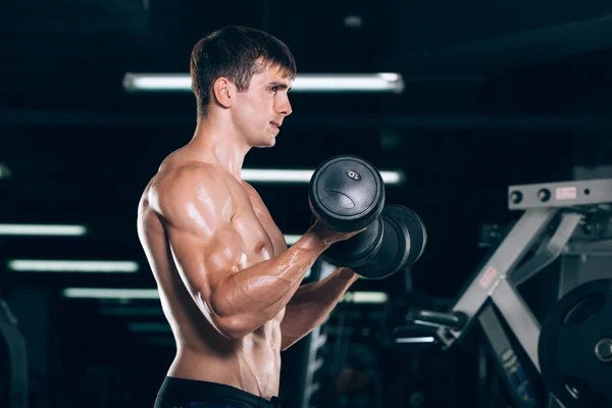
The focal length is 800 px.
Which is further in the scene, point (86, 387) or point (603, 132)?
point (86, 387)

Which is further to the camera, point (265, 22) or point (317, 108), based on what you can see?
point (317, 108)

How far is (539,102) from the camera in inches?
237

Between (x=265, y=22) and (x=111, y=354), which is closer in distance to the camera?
(x=265, y=22)

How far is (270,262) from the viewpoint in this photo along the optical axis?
1.56 m

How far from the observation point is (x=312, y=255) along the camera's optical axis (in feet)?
5.30

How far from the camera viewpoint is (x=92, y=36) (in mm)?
4941

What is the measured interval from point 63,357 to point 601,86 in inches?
326

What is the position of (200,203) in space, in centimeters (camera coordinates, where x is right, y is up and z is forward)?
(-21, 0, 160)

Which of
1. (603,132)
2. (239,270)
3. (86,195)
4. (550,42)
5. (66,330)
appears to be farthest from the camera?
(66,330)

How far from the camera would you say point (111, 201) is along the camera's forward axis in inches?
344

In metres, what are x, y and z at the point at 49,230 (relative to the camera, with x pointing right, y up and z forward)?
(-2.99, -0.30, 9.38)

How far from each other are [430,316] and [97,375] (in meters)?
5.93

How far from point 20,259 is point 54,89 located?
487 cm

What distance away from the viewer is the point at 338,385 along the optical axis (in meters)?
7.62

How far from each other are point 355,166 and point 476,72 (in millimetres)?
4063

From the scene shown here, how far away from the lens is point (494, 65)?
534 centimetres

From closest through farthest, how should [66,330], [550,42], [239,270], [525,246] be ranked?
[239,270] < [525,246] < [550,42] < [66,330]

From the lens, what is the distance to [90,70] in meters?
5.58

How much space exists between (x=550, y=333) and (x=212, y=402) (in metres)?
2.17

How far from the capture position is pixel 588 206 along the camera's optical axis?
3791 millimetres

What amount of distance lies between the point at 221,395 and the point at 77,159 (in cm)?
645

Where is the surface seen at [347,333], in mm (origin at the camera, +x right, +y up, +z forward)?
(368, -1149, 7168)
